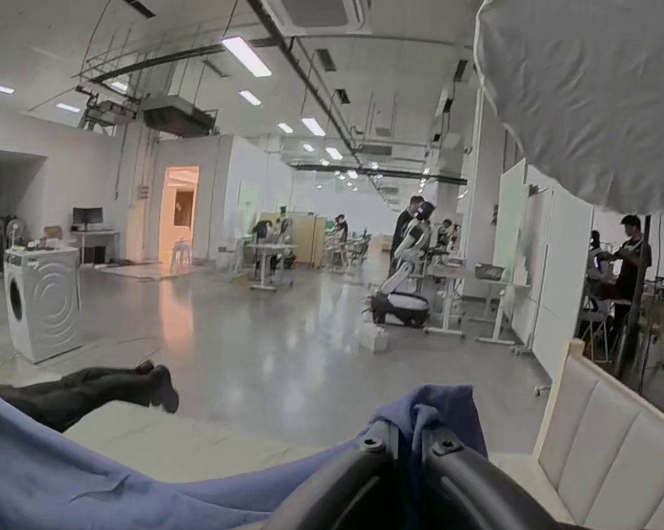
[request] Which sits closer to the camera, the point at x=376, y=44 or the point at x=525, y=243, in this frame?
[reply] the point at x=525, y=243
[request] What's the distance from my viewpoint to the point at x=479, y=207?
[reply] roughly 16.7 ft
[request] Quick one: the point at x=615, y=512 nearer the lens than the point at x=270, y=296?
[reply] yes
